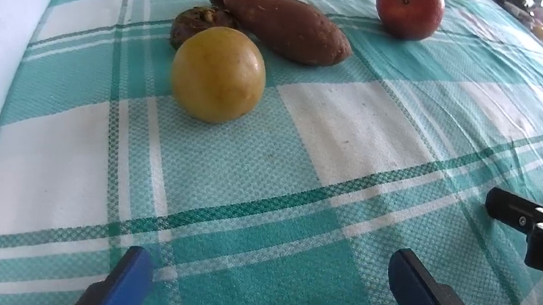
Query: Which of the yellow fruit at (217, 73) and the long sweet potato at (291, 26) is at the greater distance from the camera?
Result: long sweet potato
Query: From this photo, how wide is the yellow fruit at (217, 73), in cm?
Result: 4.6
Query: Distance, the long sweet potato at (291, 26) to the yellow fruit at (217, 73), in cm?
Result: 8.0
